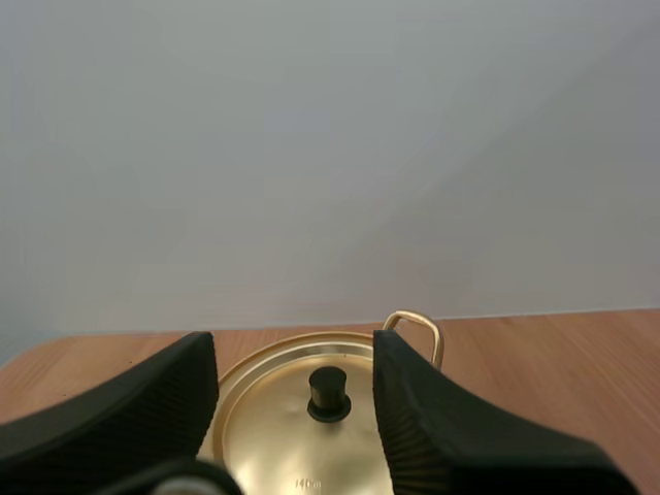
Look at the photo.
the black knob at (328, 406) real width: 2.0 centimeters
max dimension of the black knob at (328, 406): 3.2 centimeters
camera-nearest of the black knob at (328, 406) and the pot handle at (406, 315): the black knob
